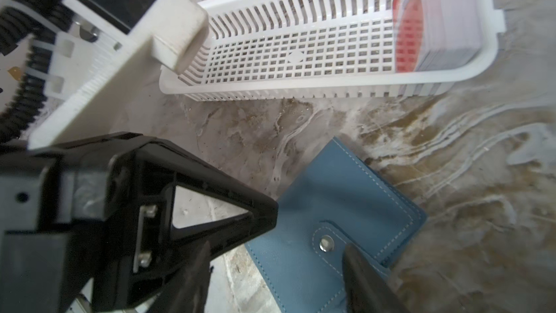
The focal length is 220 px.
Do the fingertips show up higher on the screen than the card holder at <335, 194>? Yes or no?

no

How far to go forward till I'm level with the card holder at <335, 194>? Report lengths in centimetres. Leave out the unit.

5.8

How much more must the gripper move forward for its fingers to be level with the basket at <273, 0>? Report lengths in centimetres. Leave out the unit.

18.5

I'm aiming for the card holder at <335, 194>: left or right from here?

right

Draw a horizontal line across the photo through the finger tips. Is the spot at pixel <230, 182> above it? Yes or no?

yes

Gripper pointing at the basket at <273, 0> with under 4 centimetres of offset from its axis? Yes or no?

no

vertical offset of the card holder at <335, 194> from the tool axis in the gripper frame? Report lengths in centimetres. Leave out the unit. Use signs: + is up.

-2.0

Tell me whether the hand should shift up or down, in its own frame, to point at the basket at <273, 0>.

up

